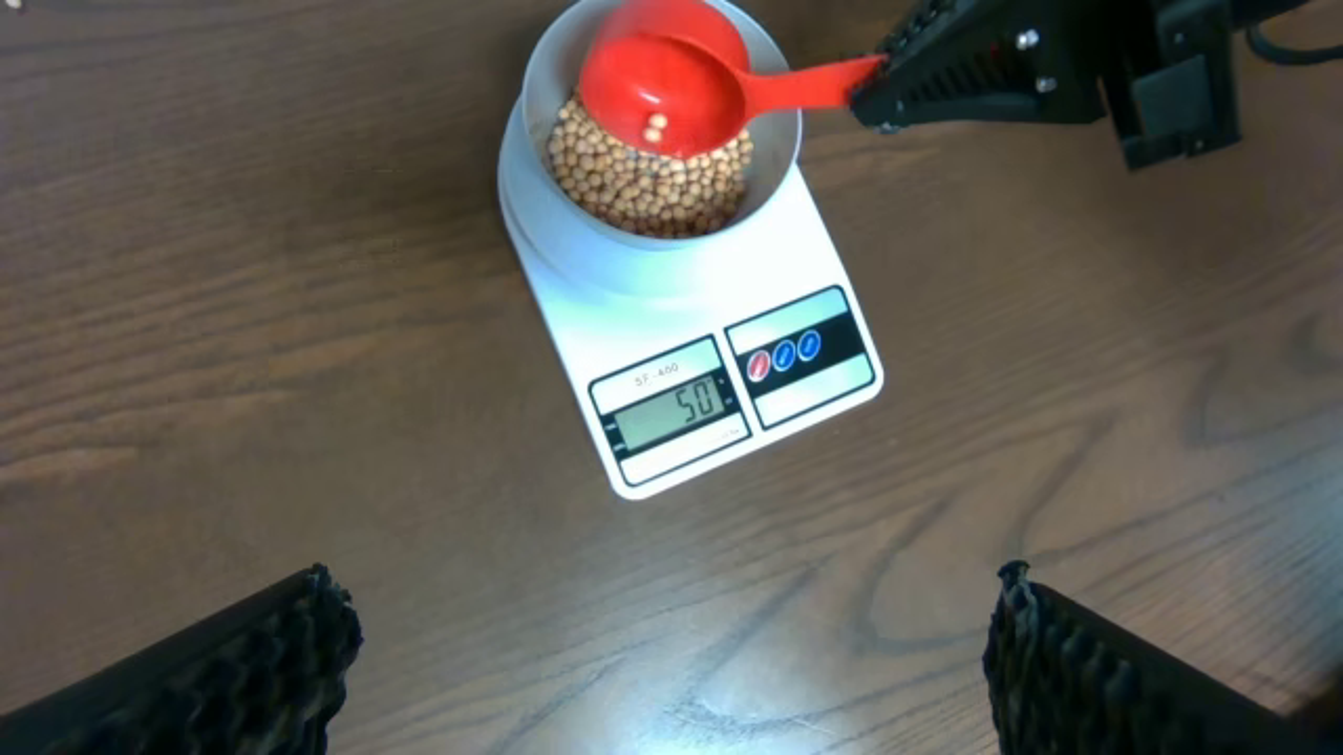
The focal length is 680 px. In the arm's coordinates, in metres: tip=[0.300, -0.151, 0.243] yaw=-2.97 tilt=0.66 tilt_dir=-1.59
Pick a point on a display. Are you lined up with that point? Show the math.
Display: pixel (687, 405)
Where the gripper would land if it went straight down: (600, 539)
Gap right in the picture ≈ 0.040 m
Gap up in the picture ≈ 0.066 m
Picture right, in the arm's axes = (cos(yaw), sin(yaw)) = (cos(-2.97), sin(-2.97)) = (-0.985, -0.171)
Picture up, in the arm's axes = (-sin(yaw), cos(yaw)) = (0.171, -0.985)
Move = gap right * picture right + gap up * picture up = 0.040 * (-0.985, -0.171) + 0.066 * (0.171, -0.985) = (-0.028, -0.072) m
New position = tip + move = (0.300, -0.151) + (-0.028, -0.072) = (0.272, -0.223) m
Length of the move = sqrt((-0.028)^2 + (-0.072)^2) = 0.077 m
Lined up (within 0.02 m)? 0.077 >= 0.02, so no
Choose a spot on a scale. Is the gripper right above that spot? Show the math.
Scale: pixel (710, 336)
Where the gripper would land if it went straight down: (600, 539)
Gap right in the picture ≈ 0.050 m
Gap up in the picture ≈ 0.100 m
Picture right, in the arm's axes = (cos(yaw), sin(yaw)) = (cos(-2.97), sin(-2.97)) = (-0.985, -0.171)
Picture up, in the arm's axes = (-sin(yaw), cos(yaw)) = (0.171, -0.985)
Move = gap right * picture right + gap up * picture up = 0.050 * (-0.985, -0.171) + 0.100 * (0.171, -0.985) = (-0.032, -0.107) m
New position = tip + move = (0.300, -0.151) + (-0.032, -0.107) = (0.268, -0.258) m
Length of the move = sqrt((-0.032)^2 + (-0.107)^2) = 0.112 m
Lined up (within 0.02 m)? 0.112 >= 0.02, so no
